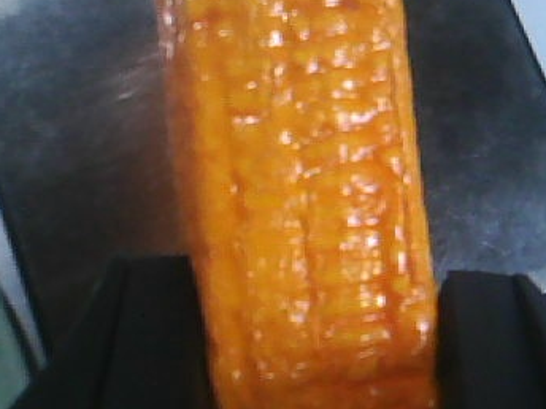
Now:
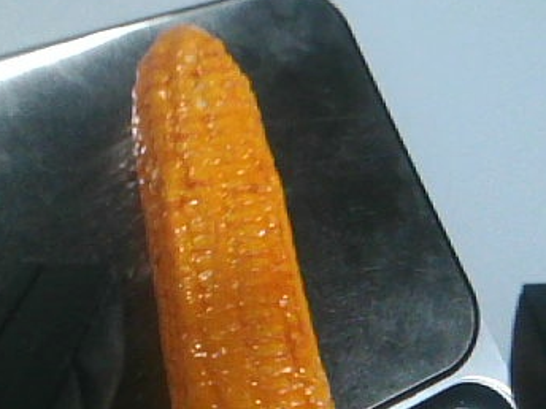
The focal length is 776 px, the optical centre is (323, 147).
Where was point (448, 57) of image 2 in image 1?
out of view
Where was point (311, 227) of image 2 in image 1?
hidden
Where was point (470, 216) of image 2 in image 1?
out of view
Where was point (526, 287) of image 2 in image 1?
on the gripper
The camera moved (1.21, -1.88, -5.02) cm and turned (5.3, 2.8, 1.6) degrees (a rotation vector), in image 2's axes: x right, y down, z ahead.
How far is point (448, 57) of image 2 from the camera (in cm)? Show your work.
Same point in image 1: out of view, so can't triangulate
Depth by eye ≈ 32.8 cm
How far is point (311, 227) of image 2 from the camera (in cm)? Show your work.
Same point in image 1: hidden, so can't triangulate
Depth by eye ≈ 24.4 cm
